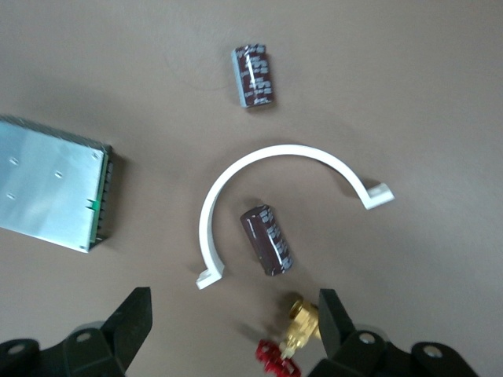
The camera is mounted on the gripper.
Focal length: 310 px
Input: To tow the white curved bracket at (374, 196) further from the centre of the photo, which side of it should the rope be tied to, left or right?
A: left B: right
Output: B
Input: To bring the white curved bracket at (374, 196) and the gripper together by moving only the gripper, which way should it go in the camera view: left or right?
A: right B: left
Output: A
